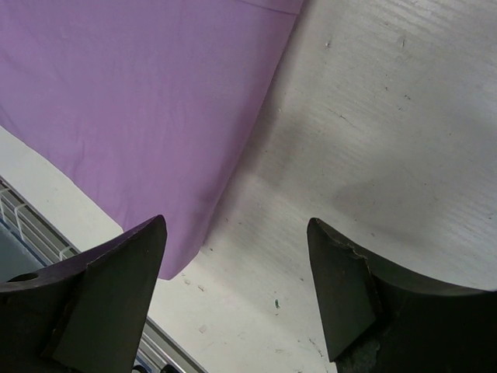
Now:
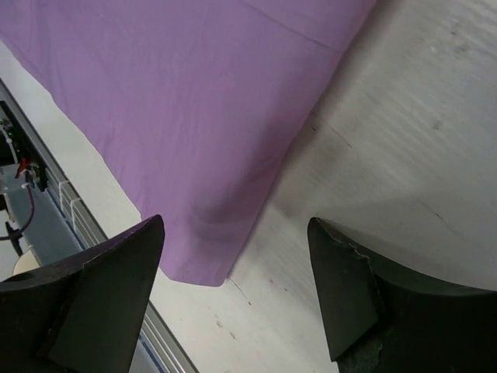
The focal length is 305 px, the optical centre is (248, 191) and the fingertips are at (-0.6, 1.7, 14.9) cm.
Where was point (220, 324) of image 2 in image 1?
[188, 281]
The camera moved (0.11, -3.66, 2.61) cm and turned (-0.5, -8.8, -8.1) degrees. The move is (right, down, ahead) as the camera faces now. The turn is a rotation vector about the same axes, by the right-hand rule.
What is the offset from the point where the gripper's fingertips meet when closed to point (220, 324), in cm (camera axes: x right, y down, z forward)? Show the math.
Match in image 1: (188, 281)
Lens distortion: small
Without the rotation = (188, 281) rotated by (0.5, 8.8, 8.1) degrees = (224, 270)
Shift in y = 270 − 324 = -54 px
Pixels from centre = 270 − 191 = 79 px
Depth = (focal length × move down − pixels from centre × move ahead) ÷ shift = (305 × (-3.66) − 79 × 2.61) ÷ (-54) = (-1116.3 − 206.19) ÷ (-54) = -1322.49 ÷ (-54) = 24.5 cm
Right of the camera = (x − centre x) × depth ÷ focal length = (220 − 248) × 24.5 ÷ 305 = -2.2 cm
Down from the camera = (y − centre y) × depth ÷ focal length = (324 − 191) × 24.5 ÷ 305 = 10.7 cm
From the fingertips = (right, down, depth) − fingertips = (-2.2, 10.7, 24.5) − (-0.6, 1.7, 14.9) = (-1.6, 9.0, 9.6) cm
Between the fingers? no
